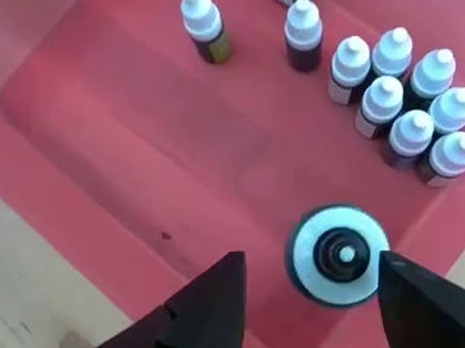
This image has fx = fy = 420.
[request] If the image centre were the origin and the x-axis pointed right, would the white-capped bottle at pixel 351,58's x value be negative or positive?
A: positive B: negative
[reply] A: positive
[request] Which image direction, left or right, takes a centred tool away from the white cap at pixel 393,48?
A: right B: left
[reply] B: left
[request] If the image centre were the origin and the x-axis pointed right, would the white-capped bottle at pixel 351,58's x value be positive or negative?
A: negative B: positive
[reply] B: positive
